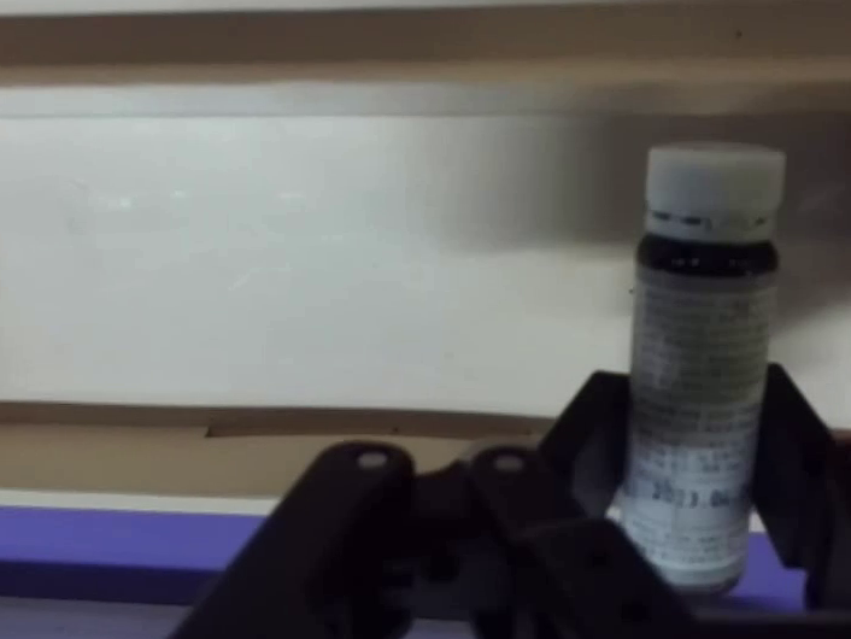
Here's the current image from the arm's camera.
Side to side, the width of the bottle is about 1 in.
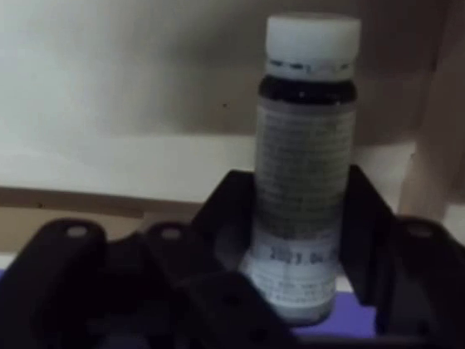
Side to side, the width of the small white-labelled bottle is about 1 in.
